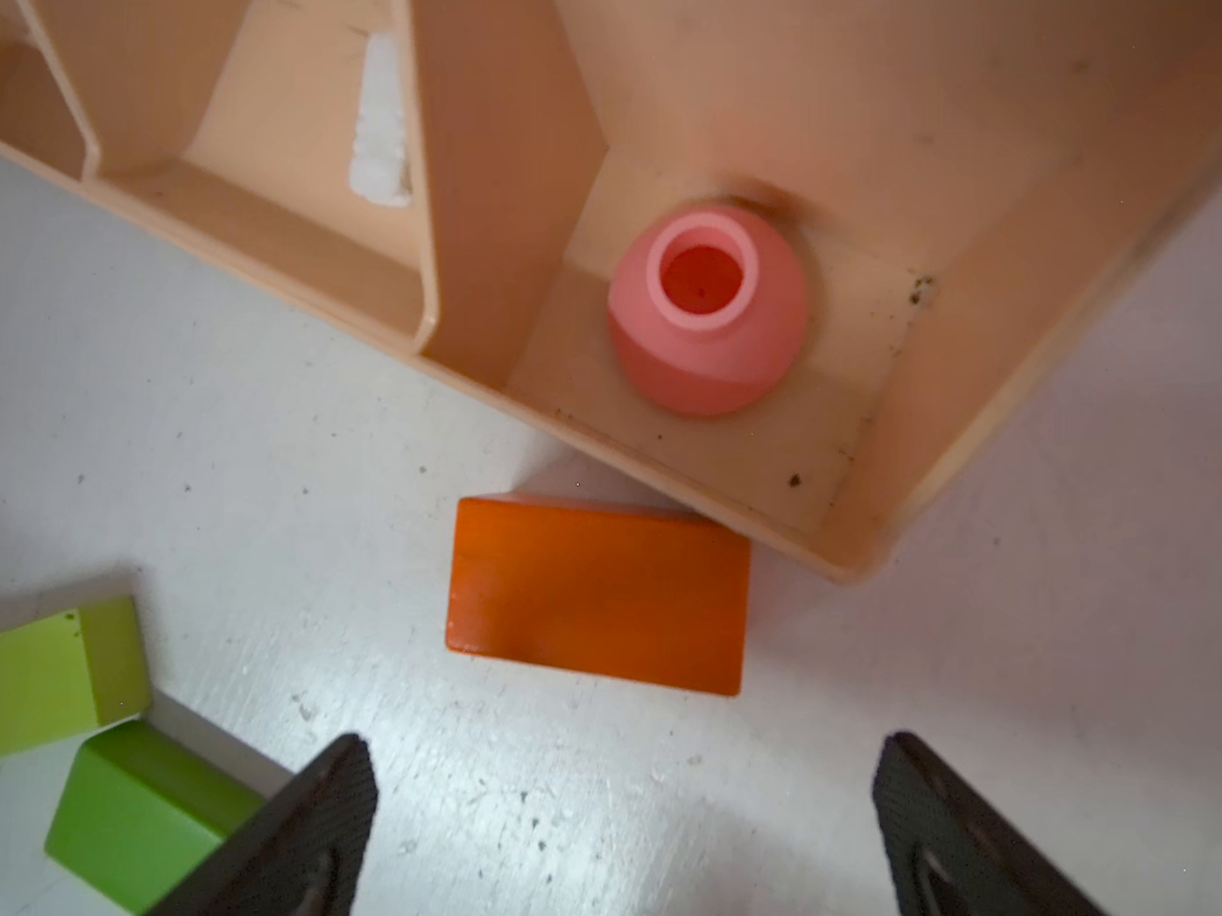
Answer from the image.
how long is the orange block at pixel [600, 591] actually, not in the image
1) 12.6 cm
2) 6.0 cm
2
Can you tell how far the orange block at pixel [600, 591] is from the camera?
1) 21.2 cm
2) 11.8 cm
2
